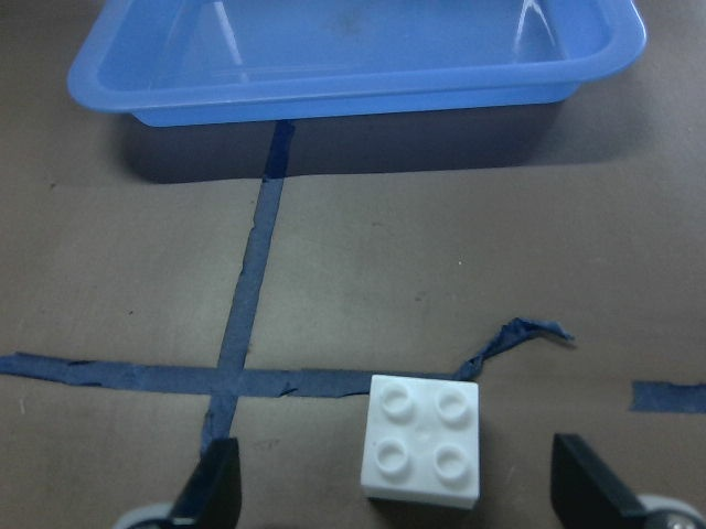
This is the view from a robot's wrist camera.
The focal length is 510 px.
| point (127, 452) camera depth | 170 mm |
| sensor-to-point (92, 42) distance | 258 mm |
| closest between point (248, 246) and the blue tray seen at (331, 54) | point (248, 246) |
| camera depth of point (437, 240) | 206 mm |
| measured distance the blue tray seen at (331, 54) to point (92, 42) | 122 mm |
